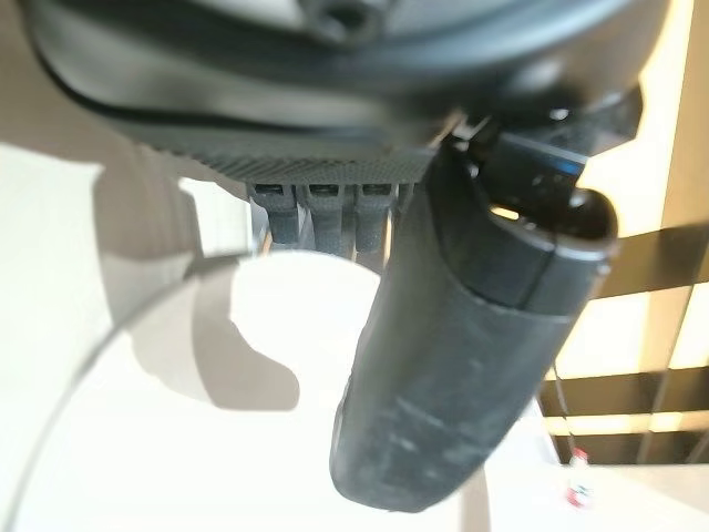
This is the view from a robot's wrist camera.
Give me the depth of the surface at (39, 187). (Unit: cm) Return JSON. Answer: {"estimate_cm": 9.8}
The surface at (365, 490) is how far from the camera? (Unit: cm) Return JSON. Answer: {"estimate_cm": 9.3}
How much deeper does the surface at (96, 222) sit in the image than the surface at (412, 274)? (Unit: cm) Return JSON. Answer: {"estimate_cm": 5.7}
